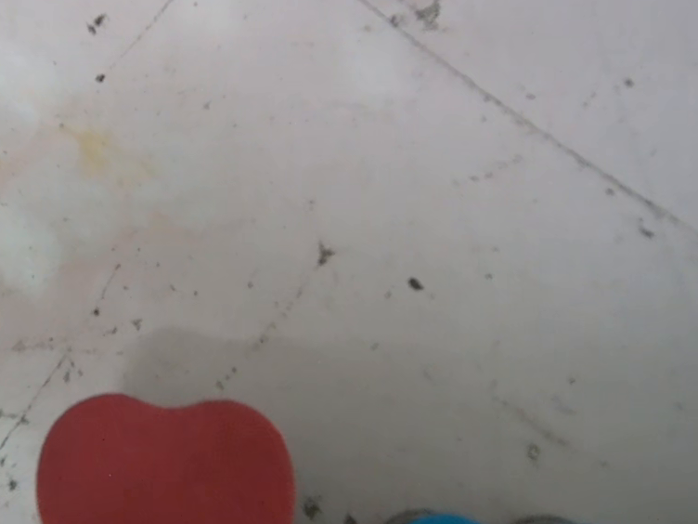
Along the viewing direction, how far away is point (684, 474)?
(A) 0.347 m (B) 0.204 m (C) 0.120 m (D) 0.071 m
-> (C)
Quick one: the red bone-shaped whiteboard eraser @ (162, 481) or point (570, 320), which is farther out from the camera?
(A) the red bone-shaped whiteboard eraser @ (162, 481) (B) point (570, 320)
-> (B)
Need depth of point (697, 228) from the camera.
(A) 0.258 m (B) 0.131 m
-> (B)
